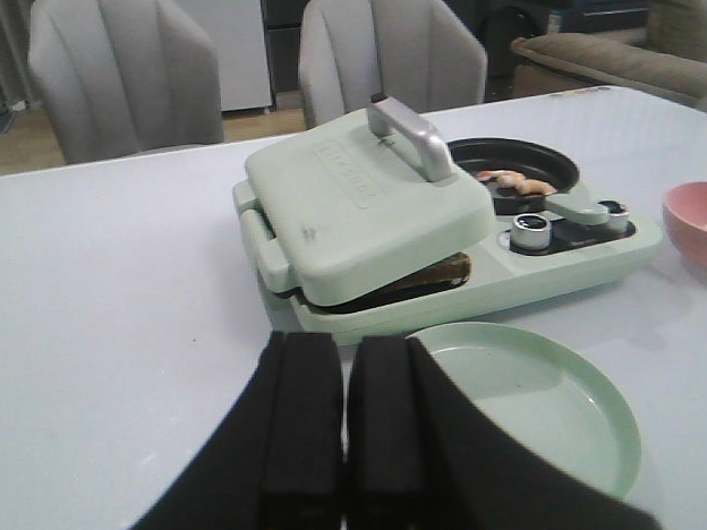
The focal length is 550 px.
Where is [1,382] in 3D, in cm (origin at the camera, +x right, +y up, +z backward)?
(-27.9, -9.3, -44.8)

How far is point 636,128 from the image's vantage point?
0.90 metres

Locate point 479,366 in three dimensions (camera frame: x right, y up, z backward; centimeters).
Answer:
(10.0, -8.0, -44.7)

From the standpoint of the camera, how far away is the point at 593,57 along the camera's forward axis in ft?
5.35

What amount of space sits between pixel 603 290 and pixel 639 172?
1.009ft

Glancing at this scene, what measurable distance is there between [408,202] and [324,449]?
0.36m

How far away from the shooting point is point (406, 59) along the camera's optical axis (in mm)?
1403

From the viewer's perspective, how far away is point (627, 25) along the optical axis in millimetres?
2037

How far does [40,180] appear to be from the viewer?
77.9 cm

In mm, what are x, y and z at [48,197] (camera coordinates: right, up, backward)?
(-402, 89, -734)

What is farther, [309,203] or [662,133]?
[662,133]

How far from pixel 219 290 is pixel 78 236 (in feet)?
0.71

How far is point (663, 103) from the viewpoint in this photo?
100.5 cm

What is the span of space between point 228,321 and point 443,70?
42.88 inches

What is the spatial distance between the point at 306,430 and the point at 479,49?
140.8cm

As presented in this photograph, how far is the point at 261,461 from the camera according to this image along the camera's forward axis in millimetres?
75

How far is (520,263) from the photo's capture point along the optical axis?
47.2 centimetres

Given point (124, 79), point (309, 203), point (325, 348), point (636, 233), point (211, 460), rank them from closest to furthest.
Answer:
point (211, 460) < point (325, 348) < point (309, 203) < point (636, 233) < point (124, 79)

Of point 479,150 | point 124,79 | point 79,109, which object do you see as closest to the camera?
point 479,150

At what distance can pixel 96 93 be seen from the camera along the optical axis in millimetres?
1527

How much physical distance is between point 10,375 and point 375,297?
302mm

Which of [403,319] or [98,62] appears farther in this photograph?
[98,62]

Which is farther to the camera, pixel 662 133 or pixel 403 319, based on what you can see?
pixel 662 133
